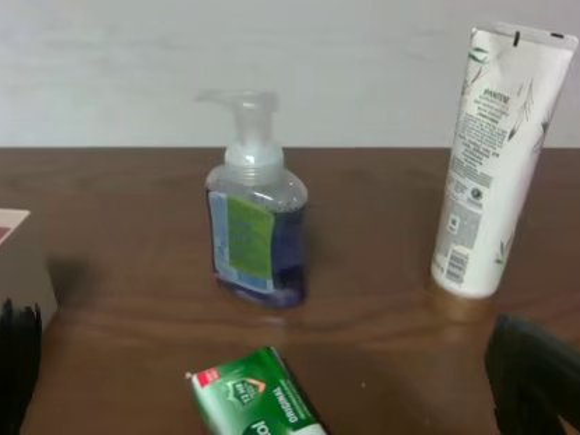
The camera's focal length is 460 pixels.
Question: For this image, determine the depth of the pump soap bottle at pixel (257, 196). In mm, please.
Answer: The pump soap bottle at pixel (257, 196) sits about 309 mm away.

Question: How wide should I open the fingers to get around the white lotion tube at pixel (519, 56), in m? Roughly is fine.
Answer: Probably around 0.05 m.

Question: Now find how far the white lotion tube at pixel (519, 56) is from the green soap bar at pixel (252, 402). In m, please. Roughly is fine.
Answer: Roughly 0.24 m.

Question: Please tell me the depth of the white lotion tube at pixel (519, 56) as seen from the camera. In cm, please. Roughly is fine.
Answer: The camera is 25 cm from the white lotion tube at pixel (519, 56).

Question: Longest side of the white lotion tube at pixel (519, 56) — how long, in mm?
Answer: close to 183 mm

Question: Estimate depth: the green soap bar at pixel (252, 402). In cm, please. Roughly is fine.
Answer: It's 25 cm away.

